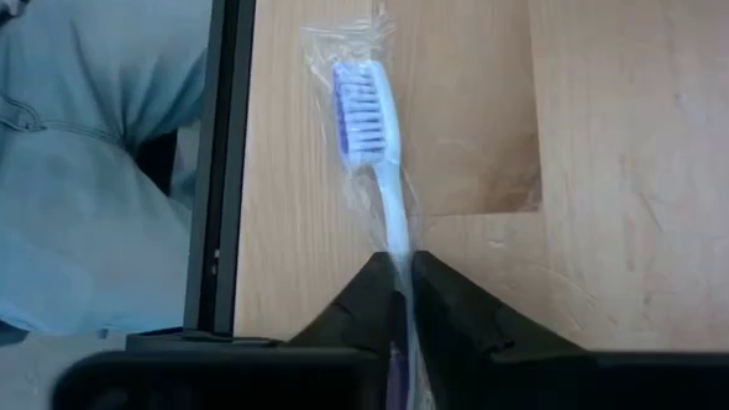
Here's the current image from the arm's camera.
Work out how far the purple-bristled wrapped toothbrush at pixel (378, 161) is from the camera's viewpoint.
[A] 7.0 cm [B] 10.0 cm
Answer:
[B] 10.0 cm
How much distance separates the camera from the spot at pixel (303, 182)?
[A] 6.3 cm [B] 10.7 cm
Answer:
[B] 10.7 cm
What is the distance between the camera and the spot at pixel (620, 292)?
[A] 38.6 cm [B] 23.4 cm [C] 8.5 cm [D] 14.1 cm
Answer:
[C] 8.5 cm
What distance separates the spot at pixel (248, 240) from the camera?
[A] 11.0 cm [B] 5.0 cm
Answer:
[A] 11.0 cm
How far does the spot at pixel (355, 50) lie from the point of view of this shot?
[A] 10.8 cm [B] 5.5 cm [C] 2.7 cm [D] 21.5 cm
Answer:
[A] 10.8 cm
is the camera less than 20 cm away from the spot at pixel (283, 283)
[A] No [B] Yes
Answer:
[B] Yes
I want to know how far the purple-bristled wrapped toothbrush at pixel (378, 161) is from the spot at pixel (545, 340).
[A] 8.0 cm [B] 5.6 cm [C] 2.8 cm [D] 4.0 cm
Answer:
[B] 5.6 cm
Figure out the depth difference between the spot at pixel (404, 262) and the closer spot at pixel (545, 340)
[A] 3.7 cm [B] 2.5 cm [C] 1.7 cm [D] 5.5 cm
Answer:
[A] 3.7 cm
